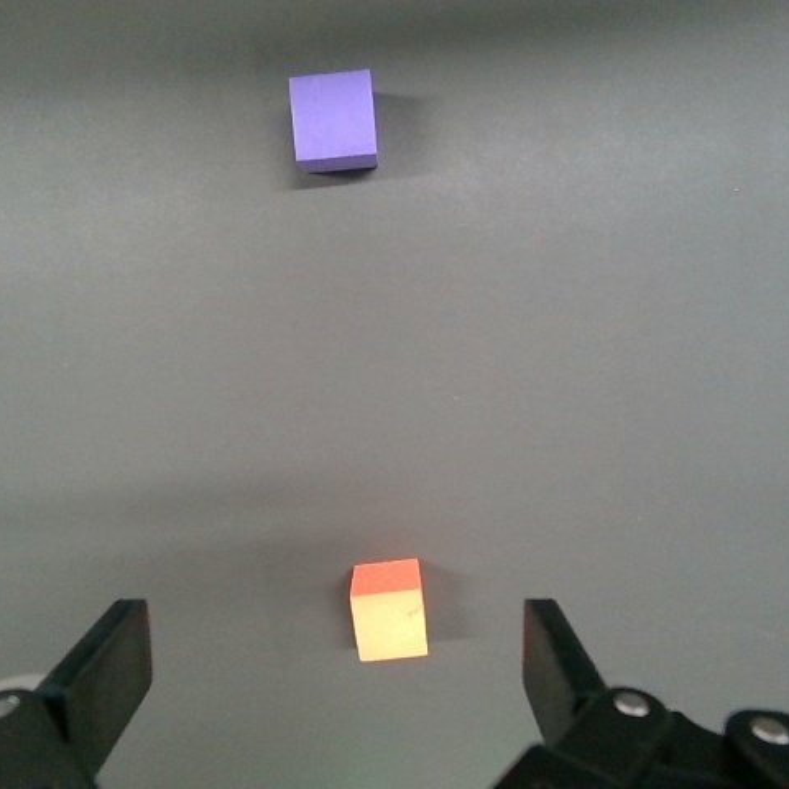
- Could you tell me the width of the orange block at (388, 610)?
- 6.3 centimeters
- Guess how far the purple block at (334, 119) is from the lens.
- 47.1 centimeters
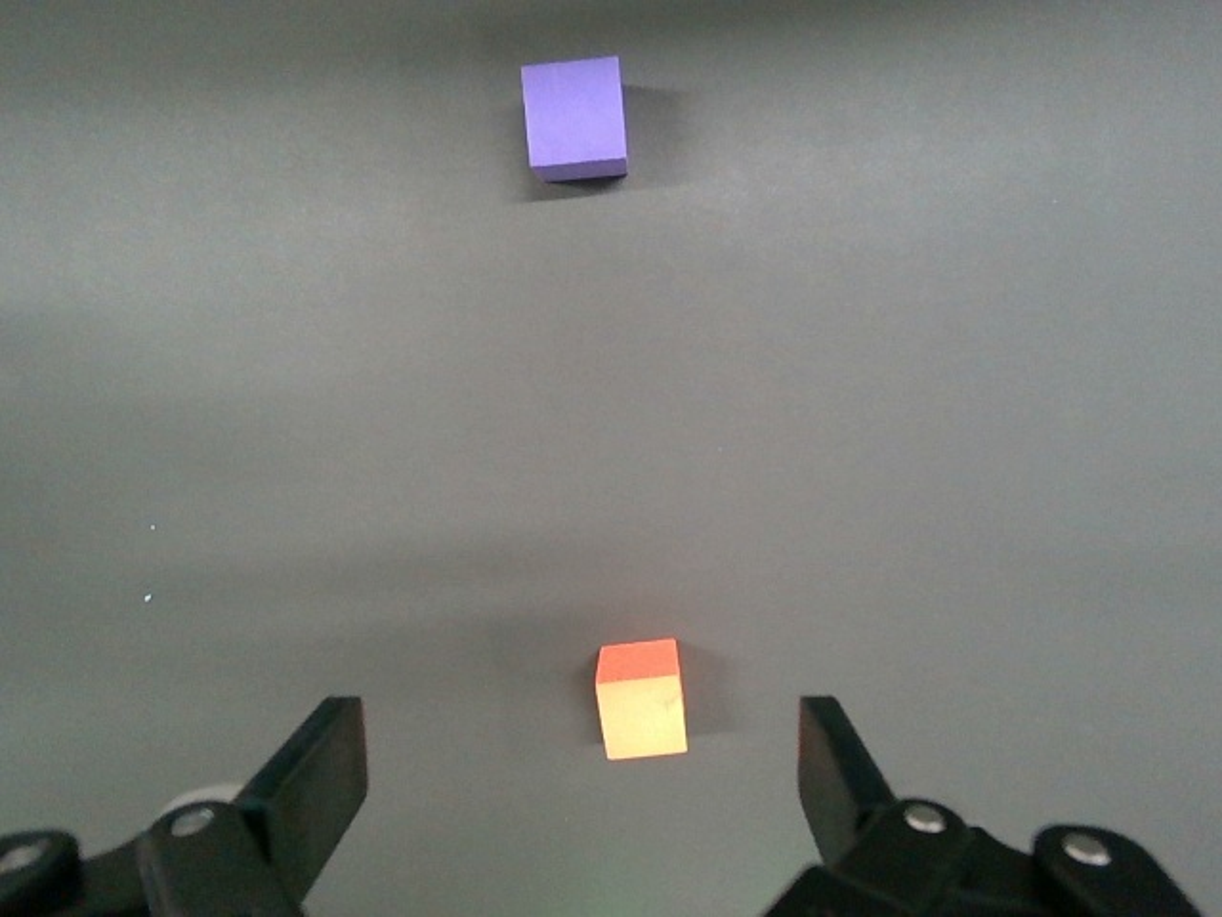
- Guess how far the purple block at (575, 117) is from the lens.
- 45.8 centimeters
